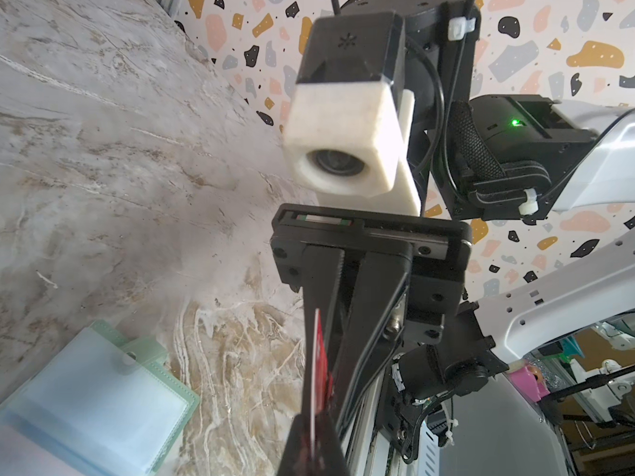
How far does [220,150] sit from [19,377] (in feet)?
1.202

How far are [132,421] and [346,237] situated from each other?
204mm

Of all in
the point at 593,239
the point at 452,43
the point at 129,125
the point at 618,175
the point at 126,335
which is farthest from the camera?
the point at 593,239

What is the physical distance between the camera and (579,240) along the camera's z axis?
24.71 inches

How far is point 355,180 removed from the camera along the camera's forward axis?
11.1 centimetres

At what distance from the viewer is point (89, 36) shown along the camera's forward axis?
1.461ft

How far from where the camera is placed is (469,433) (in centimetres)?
51.8

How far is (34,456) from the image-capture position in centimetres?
18.1

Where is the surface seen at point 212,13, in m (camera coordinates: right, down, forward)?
(-0.219, -0.435, 0.682)

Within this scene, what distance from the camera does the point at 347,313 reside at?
0.479 feet

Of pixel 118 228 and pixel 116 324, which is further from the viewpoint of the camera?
pixel 118 228

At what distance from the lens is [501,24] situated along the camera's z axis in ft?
1.808

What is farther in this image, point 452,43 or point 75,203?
point 75,203

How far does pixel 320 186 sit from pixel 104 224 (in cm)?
28.0

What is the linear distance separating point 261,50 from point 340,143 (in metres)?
0.687

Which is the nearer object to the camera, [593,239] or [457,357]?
[457,357]

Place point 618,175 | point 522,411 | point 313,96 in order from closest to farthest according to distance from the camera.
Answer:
point 313,96, point 618,175, point 522,411

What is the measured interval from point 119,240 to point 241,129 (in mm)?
331

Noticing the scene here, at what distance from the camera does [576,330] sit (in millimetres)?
344

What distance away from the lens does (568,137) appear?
0.714 feet

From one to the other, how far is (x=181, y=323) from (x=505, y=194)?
0.936 ft

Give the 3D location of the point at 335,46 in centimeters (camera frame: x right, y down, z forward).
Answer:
(0.5, -5.4, 10.0)

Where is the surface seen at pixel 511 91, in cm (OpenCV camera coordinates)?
(33.7, -23.7, 57.8)
